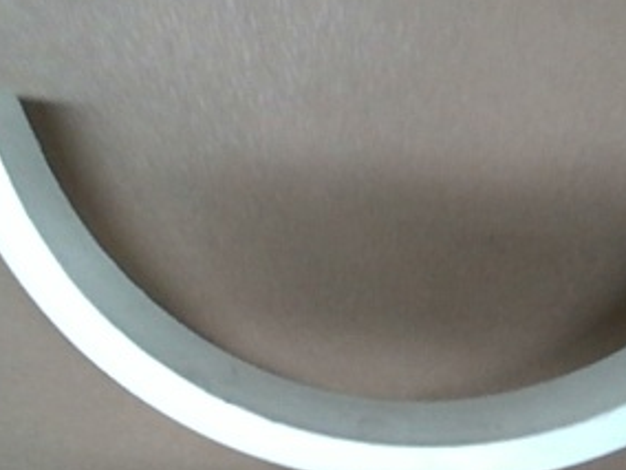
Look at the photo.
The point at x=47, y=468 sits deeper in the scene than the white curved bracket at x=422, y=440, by three centimetres.
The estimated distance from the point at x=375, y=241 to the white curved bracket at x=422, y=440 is four centimetres.
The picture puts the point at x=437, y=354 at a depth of sixteen centimetres.
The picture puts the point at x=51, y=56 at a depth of sixteen centimetres.
